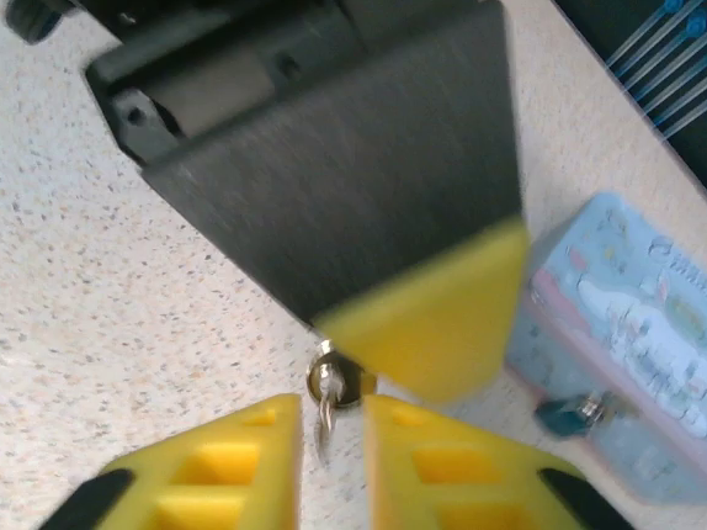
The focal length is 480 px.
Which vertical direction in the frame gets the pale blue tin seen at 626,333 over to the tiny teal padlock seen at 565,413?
down
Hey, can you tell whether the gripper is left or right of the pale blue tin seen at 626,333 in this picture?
left
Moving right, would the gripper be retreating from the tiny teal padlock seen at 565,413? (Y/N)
N
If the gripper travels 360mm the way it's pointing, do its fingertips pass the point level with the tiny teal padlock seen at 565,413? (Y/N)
Y
